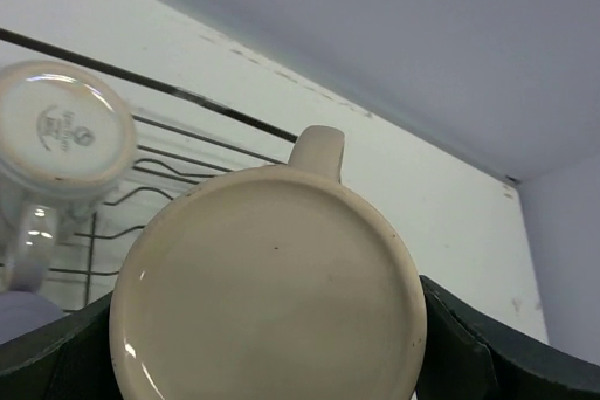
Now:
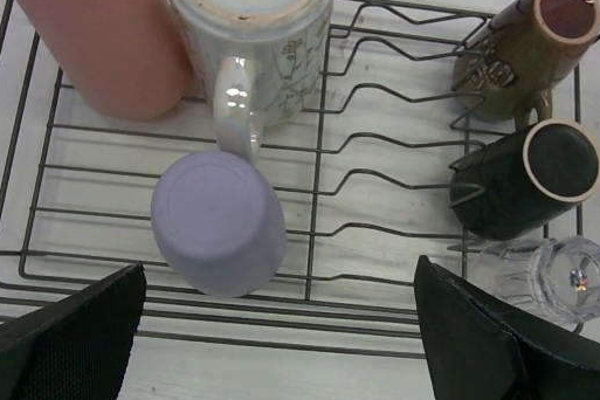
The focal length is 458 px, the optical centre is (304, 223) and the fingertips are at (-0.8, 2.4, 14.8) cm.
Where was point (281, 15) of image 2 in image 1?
[93, 179]
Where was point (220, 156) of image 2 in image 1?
[24, 297]
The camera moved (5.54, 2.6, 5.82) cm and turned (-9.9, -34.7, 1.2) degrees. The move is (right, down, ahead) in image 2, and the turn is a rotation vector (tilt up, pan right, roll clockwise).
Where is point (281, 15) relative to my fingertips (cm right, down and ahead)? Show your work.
Same point in image 1: (93, 179)
Lens distortion: small
Without the rotation = (93, 179) rotated by (9.9, 34.7, -1.2) degrees = (382, 103)
Parallax in x = 382 − 281 = 101 px
Pixels from centre = 382 − 304 = 78 px
Depth = (focal length × move right − pixels from centre × move ahead) ÷ parallax = (458 × 5.54 − 78 × 5.82) ÷ 101 = (2537.32 − 453.96) ÷ 101 = 2083.36 ÷ 101 = 20.6 cm
Right of the camera = (x − centre x) × depth ÷ focal length = (281 − 304) × 20.6 ÷ 458 = -1.0 cm
Down from the camera = (y − centre y) × depth ÷ focal length = (15 − 223) × 20.6 ÷ 458 = -9.4 cm
Offset = (right, down, depth) − fingertips = (-1.0, -9.4, 20.6) − (-0.8, 2.4, 14.8) = (-0.2, -11.8, 5.8) cm
Between the fingers? no
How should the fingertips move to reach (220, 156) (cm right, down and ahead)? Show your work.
Same point in image 1: (24, 297)
Lens distortion: small
Without the rotation = (24, 297) rotated by (9.9, 34.7, -1.2) degrees = (332, 212)
Parallax in x = 332 − 220 = 112 px
Pixels from centre = 332 − 304 = 28 px
Depth = (focal length × move right − pixels from centre × move ahead) ÷ parallax = (458 × 5.54 − 28 × 5.82) ÷ 112 = (2537.32 − 162.96) ÷ 112 = 2374.36 ÷ 112 = 21.2 cm
Right of the camera = (x − centre x) × depth ÷ focal length = (220 − 304) × 21.2 ÷ 458 = -3.9 cm
Down from the camera = (y − centre y) × depth ÷ focal length = (156 − 223) × 21.2 ÷ 458 = -3.1 cm
Offset = (right, down, depth) − fingertips = (-3.9, -3.1, 21.2) − (-0.8, 2.4, 14.8) = (-3.1, -5.5, 6.4) cm
Between the fingers? no
